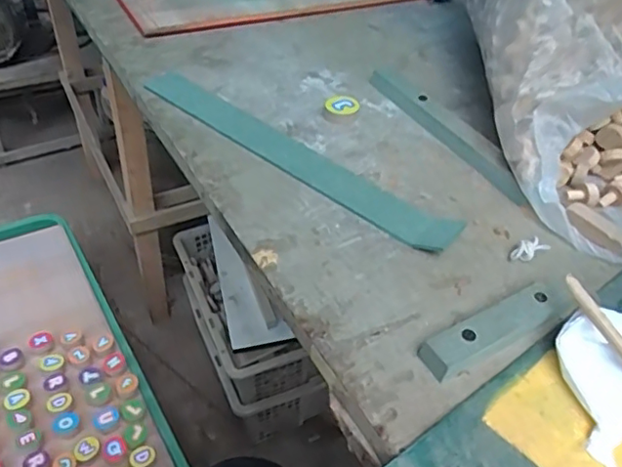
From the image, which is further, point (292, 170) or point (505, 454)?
point (292, 170)

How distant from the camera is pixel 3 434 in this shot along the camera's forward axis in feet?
2.369

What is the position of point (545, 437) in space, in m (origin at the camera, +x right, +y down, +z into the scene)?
(0.121, 0.105, 0.295)

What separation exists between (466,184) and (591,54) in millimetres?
131

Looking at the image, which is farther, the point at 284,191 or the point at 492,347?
the point at 284,191

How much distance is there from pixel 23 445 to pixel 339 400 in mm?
557

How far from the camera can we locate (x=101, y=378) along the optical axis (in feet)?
2.546

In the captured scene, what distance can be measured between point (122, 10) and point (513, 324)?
0.510 metres

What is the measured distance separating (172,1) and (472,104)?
32.5cm

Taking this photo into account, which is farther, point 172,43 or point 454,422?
point 172,43

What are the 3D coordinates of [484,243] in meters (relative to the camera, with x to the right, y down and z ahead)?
(0.121, 0.007, 0.399)

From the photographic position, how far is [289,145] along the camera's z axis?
1.502 feet

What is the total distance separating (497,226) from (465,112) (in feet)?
0.500

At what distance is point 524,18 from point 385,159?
15.0 cm

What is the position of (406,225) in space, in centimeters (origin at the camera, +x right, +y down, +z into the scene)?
(6.7, -0.6, 40.0)

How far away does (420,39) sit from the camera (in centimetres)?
61.3

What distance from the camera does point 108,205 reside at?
141.5cm

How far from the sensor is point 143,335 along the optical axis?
4.115ft

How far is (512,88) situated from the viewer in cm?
43.5

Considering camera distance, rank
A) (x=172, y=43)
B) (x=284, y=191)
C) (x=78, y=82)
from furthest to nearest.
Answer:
1. (x=78, y=82)
2. (x=172, y=43)
3. (x=284, y=191)

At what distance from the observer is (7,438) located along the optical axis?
717 millimetres

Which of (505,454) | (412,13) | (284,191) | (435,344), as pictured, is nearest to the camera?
(505,454)

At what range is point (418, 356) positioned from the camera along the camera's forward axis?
1.067 feet
